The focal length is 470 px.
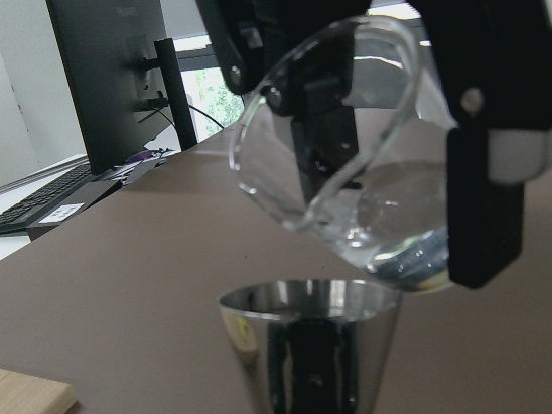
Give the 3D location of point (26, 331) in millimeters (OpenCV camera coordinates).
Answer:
(-244, 123, 456)

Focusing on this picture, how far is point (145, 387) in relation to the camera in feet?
1.177

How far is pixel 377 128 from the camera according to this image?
113 millimetres

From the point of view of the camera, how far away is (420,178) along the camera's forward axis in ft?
0.356

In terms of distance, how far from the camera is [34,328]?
1.503 ft

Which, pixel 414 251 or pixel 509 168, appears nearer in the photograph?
pixel 509 168

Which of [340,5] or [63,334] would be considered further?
[63,334]

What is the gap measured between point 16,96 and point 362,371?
2.350 meters

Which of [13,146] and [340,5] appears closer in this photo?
[340,5]

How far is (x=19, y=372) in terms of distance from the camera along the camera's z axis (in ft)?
1.310

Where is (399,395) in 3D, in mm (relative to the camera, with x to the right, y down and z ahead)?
(83, 127, 314)

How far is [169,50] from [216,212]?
0.487m

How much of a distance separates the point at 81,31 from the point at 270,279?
1.946ft

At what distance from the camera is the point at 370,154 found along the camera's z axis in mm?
112

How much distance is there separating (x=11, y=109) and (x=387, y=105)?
2.366 meters

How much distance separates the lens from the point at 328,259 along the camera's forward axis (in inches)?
19.66

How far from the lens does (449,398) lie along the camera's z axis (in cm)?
30.5
